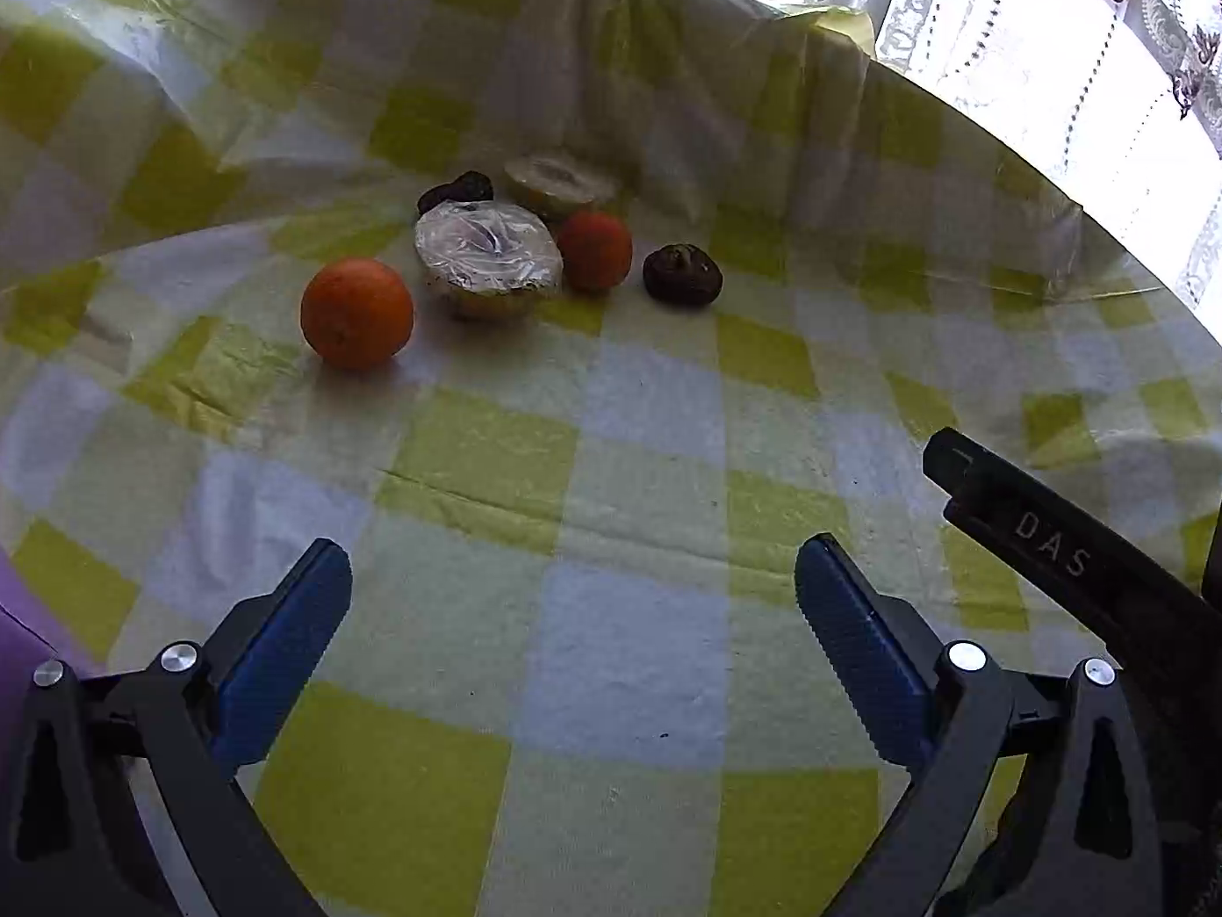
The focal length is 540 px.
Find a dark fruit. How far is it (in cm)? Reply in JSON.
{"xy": [682, 274], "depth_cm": 26.9}
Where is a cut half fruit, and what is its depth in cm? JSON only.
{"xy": [558, 179], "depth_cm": 29.6}
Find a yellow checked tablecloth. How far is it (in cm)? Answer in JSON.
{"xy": [622, 636], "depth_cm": 14.4}
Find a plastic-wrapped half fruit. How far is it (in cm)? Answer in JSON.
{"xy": [487, 255], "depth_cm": 21.4}
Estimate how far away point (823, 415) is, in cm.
24.2
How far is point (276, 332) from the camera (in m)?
0.196
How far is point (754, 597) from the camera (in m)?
0.162
